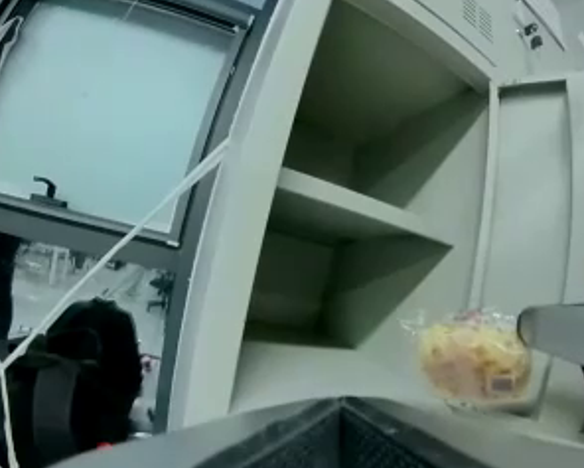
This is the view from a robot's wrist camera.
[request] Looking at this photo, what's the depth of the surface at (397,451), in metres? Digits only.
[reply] 0.068
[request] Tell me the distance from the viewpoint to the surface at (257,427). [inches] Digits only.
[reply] 3.1
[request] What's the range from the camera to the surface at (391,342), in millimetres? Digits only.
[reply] 419
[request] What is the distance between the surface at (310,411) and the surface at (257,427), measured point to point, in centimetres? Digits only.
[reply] 2.1
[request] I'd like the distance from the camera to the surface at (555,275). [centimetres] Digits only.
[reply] 23.2
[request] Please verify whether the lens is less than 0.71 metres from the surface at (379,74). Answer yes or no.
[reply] yes
